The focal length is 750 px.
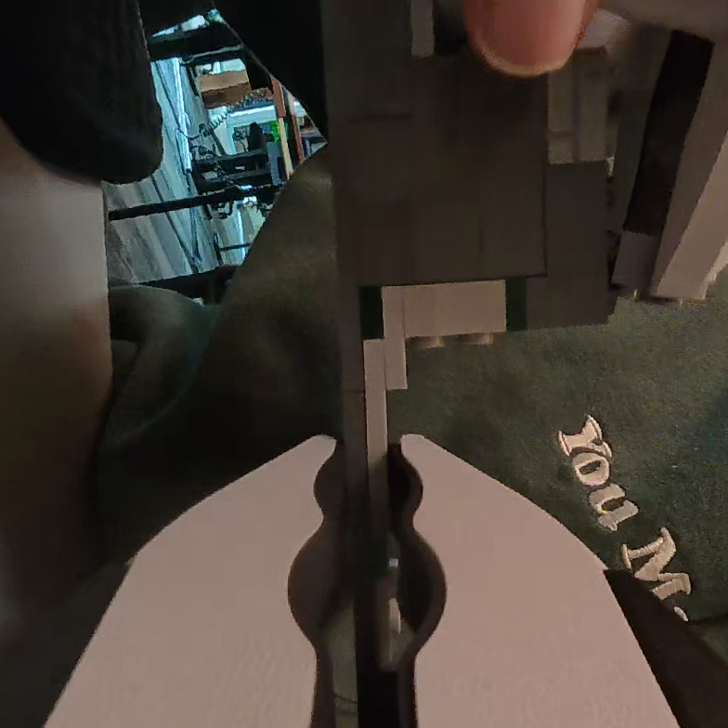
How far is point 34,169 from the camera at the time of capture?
0.239m

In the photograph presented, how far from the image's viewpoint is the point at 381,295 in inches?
4.75

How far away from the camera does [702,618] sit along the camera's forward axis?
0.675 feet

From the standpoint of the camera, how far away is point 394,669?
119mm

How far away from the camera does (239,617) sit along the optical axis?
8.2 centimetres

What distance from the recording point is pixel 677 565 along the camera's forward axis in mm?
209

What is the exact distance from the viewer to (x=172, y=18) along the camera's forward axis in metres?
0.985

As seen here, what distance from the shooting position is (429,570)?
93 millimetres
